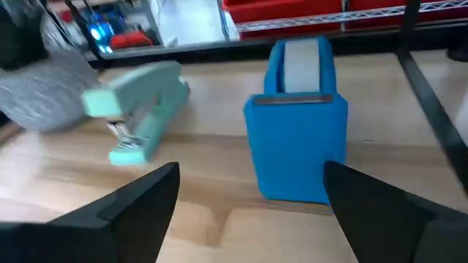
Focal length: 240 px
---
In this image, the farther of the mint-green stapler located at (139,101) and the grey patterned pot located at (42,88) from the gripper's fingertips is the grey patterned pot.
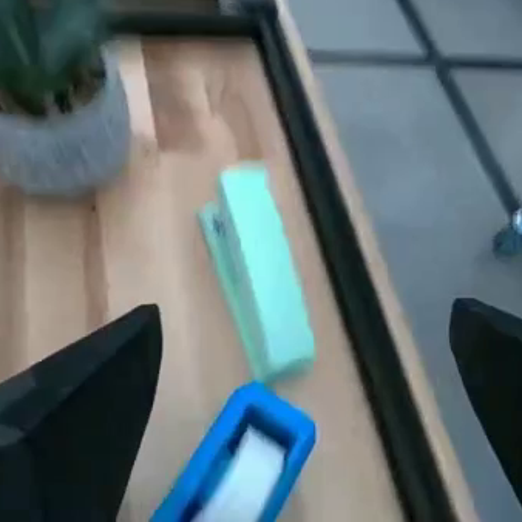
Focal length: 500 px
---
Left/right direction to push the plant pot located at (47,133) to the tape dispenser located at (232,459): right.
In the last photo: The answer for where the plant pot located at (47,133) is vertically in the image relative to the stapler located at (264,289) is up.
